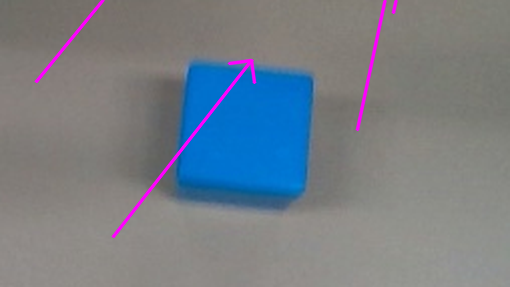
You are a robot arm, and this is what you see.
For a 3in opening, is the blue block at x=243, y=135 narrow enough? Yes
